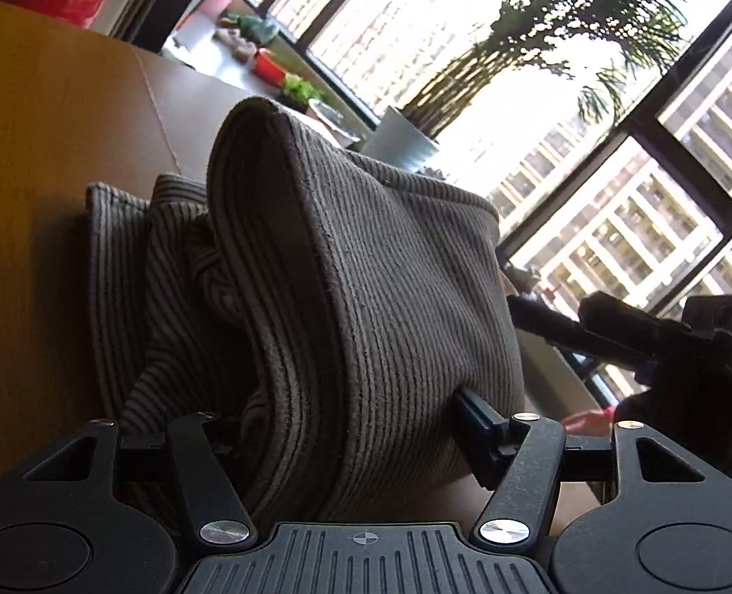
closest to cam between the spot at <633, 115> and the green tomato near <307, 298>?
green tomato not visible
How far does the striped garment near <362, 305> lie from the point of view of this shot?
119 mm
